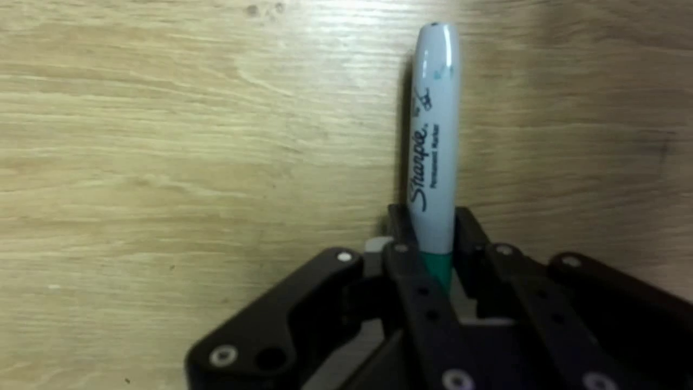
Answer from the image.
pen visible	yes
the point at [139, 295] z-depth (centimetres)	19
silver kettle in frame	no
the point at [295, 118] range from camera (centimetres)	18
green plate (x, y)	no green plate in this image
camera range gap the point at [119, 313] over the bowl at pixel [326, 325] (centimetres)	not visible
